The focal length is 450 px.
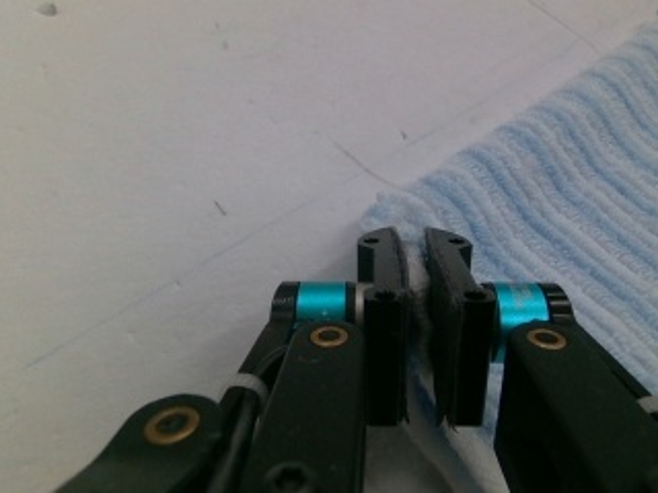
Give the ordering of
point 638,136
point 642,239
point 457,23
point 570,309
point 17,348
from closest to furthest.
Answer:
point 570,309
point 17,348
point 642,239
point 638,136
point 457,23

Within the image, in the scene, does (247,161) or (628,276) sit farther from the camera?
(247,161)

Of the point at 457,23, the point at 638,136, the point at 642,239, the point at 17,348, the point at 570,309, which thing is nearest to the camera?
the point at 570,309

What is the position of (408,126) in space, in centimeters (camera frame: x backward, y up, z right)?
(-15.1, 4.1, 2.7)

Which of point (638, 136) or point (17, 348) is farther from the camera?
point (638, 136)

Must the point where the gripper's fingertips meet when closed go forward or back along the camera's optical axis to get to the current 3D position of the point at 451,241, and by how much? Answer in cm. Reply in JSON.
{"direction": "back", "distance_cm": 1.8}

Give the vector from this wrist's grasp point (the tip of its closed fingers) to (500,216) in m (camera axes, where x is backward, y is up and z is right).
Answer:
(-0.005, 0.016, 0.027)

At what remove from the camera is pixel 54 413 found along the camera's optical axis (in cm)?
9.3

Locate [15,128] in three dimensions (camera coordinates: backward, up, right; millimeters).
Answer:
(-130, 33, -86)

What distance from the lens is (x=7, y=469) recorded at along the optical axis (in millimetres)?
87

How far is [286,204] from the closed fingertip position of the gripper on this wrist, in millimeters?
39

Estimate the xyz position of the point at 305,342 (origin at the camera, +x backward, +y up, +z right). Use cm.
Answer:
(-6.8, -1.4, -0.3)

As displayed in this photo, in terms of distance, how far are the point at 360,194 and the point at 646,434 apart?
0.097m

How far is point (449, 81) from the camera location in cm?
16.8

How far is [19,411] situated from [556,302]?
10.5cm

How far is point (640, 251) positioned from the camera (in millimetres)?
120

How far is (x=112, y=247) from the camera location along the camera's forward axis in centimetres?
11.4

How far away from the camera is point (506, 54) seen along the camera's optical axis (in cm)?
18.4

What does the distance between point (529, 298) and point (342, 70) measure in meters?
0.117

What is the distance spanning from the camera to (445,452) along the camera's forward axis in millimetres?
89

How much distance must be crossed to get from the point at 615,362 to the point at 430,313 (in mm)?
33

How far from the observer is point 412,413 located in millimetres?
85

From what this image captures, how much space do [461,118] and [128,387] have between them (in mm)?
132

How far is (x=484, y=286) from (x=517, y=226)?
0.150ft

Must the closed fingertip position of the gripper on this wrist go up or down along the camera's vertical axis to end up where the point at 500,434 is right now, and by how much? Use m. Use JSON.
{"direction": "down", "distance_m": 0.023}

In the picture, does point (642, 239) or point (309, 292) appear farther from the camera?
point (642, 239)

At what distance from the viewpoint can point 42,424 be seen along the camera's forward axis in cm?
9.2
